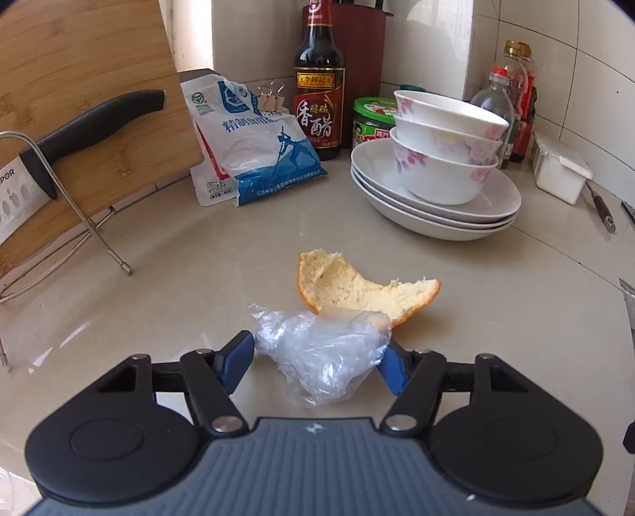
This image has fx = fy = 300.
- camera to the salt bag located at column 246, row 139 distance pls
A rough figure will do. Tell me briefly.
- Approximately 275 mm.
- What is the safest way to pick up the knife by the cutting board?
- Grip the black handle, avoiding the blade.
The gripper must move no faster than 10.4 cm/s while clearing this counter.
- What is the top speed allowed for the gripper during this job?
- The gripper may move at up to 10.4 cm/s.
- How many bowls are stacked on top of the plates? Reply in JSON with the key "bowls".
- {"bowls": 3}
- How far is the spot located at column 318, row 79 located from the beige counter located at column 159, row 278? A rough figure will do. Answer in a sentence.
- My estimate is 283 mm.
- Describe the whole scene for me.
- A gripper reaches over a beige kitchen counter where a piece of orange peel and some crumpled clear plastic lie in front of it. Behind them are stacked floral bowls and plates, a blue and white bag, and several bottles against a tiled wall. A wooden cutting board and a knife with a black handle are on the left.
